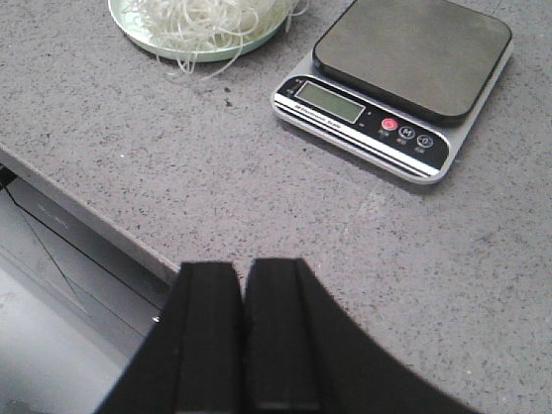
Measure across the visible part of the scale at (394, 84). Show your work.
Real size ≈ 14.0 cm
Edges: (323, 36), (478, 113)
Size in pixels = √((478 − 323)² + (113 − 36)²) = 173 px
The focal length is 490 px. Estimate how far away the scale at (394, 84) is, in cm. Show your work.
Depth = focal length × real size ÷ size in pixels = 490 × 14.0 ÷ 173 = 39.7 cm
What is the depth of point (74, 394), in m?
1.090
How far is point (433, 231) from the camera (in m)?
0.352
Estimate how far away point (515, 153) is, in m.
0.396
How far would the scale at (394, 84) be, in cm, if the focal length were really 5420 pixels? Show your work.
Depth = focal length × real size ÷ size in pixels = 5420 × 14.0 ÷ 173 = 438.6 cm
